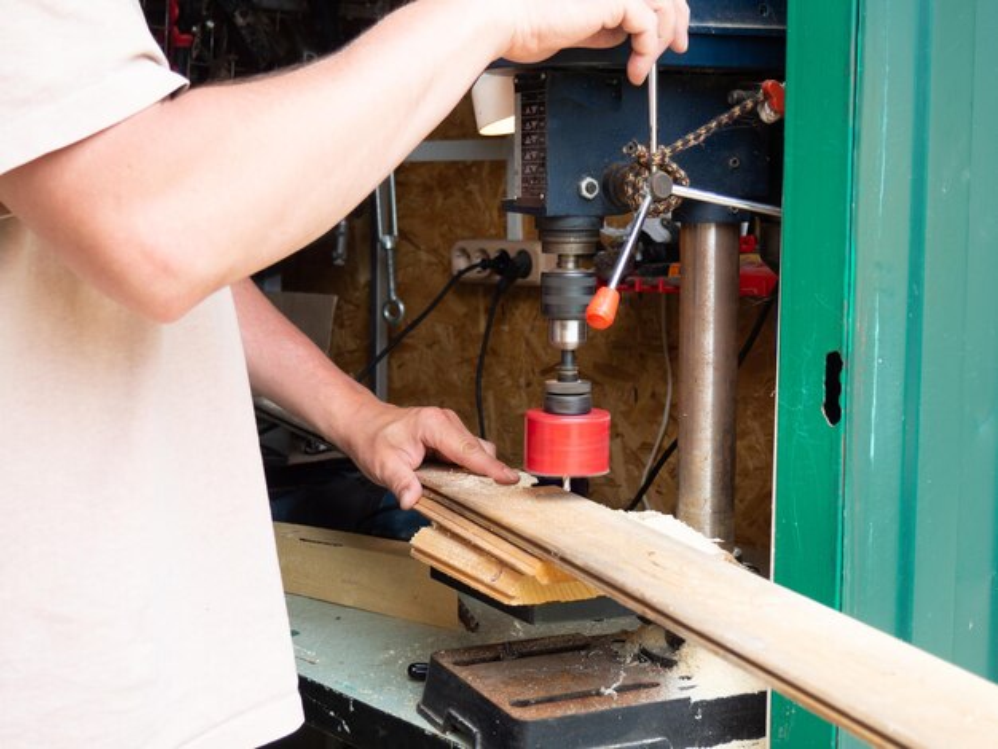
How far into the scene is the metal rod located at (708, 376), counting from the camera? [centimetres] approximately 199.1 centimetres
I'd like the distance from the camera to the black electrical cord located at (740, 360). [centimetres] approximately 241.2 centimetres
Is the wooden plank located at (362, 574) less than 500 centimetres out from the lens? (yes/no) yes
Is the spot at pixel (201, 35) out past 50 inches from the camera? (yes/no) yes
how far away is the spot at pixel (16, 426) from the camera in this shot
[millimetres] approximately 1566 millimetres
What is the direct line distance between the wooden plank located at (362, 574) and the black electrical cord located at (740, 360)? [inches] approximately 21.4 inches
